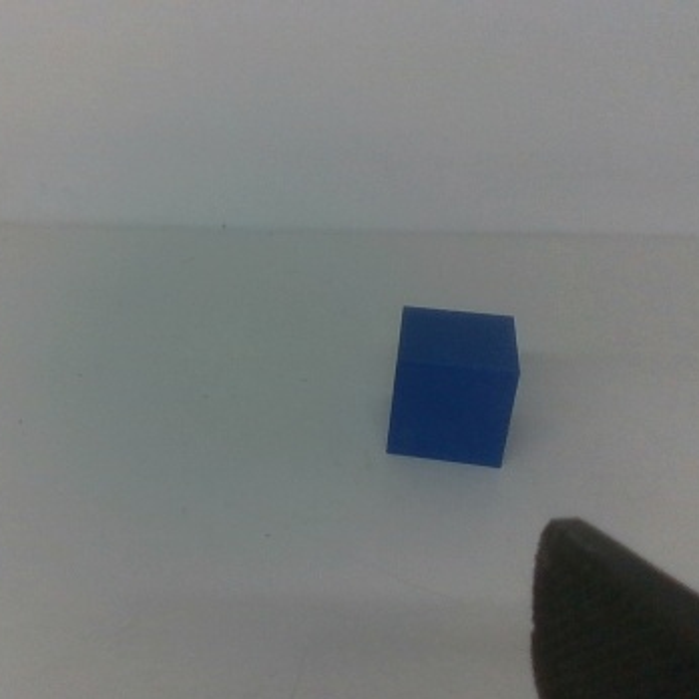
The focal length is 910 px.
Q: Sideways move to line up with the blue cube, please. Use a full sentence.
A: Seen from the wrist camera, the blue cube is offset from the fingertips by 94 millimeters right.
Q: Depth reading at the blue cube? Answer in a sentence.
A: The camera's distance to the blue cube comes out to 388 millimeters.
